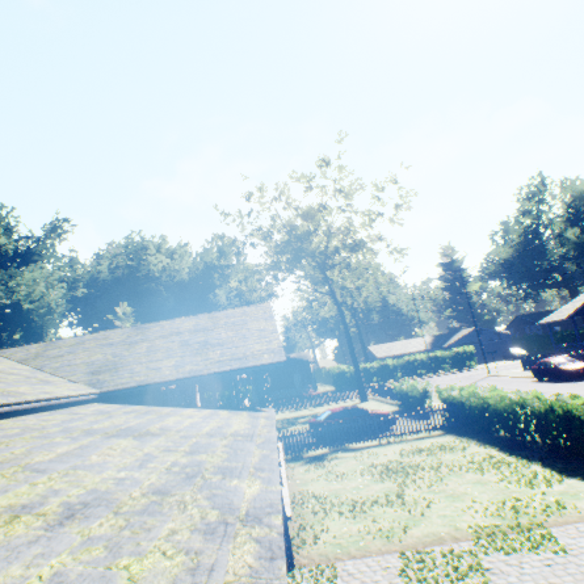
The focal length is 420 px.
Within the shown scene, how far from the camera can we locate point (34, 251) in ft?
145

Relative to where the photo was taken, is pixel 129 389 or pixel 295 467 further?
pixel 295 467

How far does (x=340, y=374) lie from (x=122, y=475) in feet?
194

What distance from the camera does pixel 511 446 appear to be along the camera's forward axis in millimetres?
17034

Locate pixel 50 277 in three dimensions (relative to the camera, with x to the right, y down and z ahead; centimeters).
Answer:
(-2222, -125, 3622)

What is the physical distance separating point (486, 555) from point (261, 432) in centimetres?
635

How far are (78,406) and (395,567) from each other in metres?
7.30

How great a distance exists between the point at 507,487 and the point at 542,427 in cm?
387

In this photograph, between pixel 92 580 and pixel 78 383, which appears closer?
pixel 92 580

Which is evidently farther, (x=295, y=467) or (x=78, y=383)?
(x=295, y=467)

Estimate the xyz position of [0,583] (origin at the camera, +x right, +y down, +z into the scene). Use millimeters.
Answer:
(-1123, 1121, 1523)

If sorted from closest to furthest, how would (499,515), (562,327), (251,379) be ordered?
1. (499,515)
2. (251,379)
3. (562,327)

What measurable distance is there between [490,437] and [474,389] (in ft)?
10.2

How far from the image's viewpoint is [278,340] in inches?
434

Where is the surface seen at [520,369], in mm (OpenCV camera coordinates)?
(23678, 8193, 47438)

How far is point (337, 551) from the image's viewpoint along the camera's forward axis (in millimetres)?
10057

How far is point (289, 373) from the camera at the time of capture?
72167mm

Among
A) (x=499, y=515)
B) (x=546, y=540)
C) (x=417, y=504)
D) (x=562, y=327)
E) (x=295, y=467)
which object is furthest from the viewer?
(x=562, y=327)

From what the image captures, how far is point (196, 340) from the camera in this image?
477 inches

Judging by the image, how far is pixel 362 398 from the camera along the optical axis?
136 ft

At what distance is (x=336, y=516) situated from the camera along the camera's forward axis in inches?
485

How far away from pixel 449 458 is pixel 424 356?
47.4 m

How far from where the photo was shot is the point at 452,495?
41.9 feet
